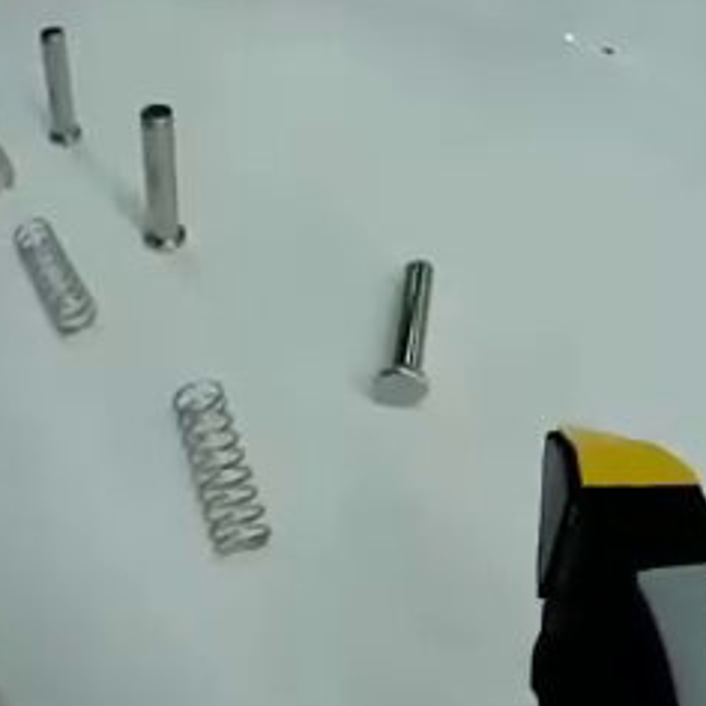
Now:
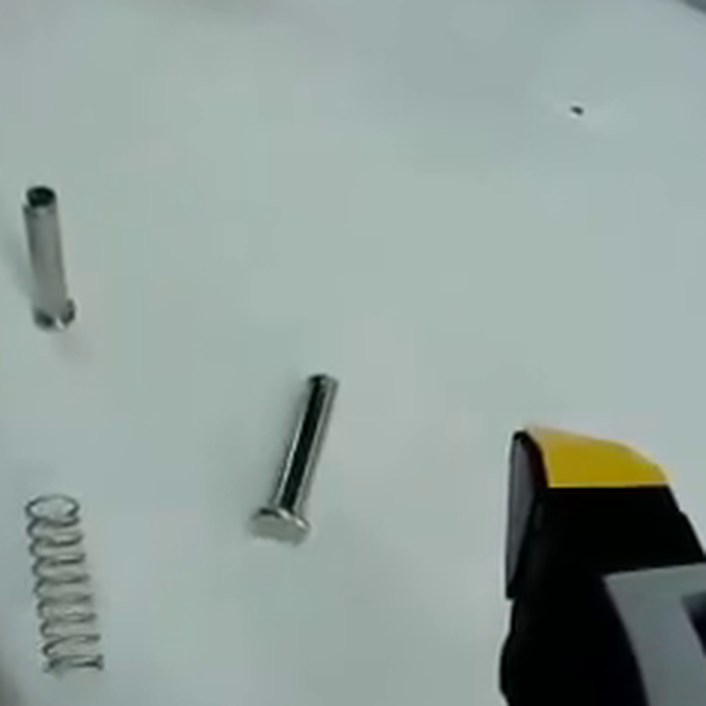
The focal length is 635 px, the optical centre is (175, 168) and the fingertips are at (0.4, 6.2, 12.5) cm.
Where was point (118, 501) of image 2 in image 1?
[253, 385]
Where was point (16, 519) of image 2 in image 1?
[163, 411]
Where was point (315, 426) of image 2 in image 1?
[418, 302]
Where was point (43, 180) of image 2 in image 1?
[157, 100]
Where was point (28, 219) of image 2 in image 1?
[145, 133]
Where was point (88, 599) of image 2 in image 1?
[245, 479]
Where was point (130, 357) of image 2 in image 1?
[238, 270]
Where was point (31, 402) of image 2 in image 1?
[154, 312]
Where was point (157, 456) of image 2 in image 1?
[281, 343]
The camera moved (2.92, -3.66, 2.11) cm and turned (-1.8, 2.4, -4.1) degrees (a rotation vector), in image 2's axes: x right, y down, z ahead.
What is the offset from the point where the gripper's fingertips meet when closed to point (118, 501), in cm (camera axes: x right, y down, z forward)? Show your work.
In image 1: (253, 385)
Lens distortion: too large to triangulate
Estimated depth ≈ 17.4 cm
Right of the camera ≈ -1.8 cm
Down from the camera ≈ 10.2 cm
From the fingertips = (right, down, depth) - fingertips = (-1.8, 10.2, 17.4) - (0.4, 6.2, 12.5) = (-2.2, 4.0, 4.9) cm
Between the fingers? no
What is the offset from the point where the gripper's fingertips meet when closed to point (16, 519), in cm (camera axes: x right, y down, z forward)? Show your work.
In image 1: (163, 411)
Lens distortion: too large to triangulate
Estimated depth ≈ 16.6 cm
Right of the camera ≈ -4.8 cm
Down from the camera ≈ 10.6 cm
From the fingertips = (right, down, depth) - fingertips = (-4.8, 10.6, 16.6) - (0.4, 6.2, 12.5) = (-5.2, 4.4, 4.1) cm
Between the fingers? no
